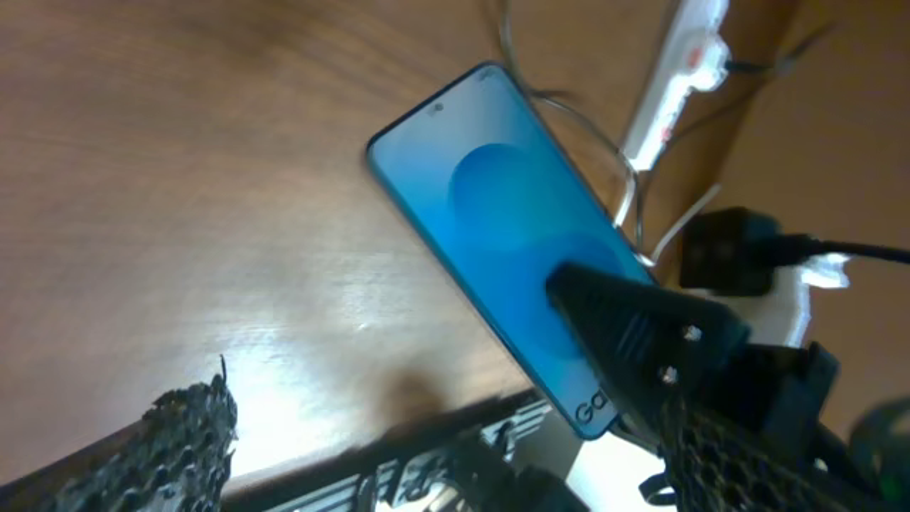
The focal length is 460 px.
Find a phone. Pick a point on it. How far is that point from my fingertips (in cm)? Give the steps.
Where the fingertips would meet: at (451, 420), depth ≈ 9.5 cm
Phone: at (488, 189), depth ≈ 19.3 cm
Ahead = object depth - fingertip depth = 19.3 - 9.5 = 9.8 cm
Right of the fingertips ≈ 1.4 cm
Down from the fingertips ≈ -6.2 cm
Distance = √(ahead² + right² + down²) = √(9.8² + 1.4² + (-6.2)²) = 11.7 cm
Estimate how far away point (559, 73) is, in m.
0.409
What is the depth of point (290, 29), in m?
0.241
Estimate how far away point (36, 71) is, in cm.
18.3
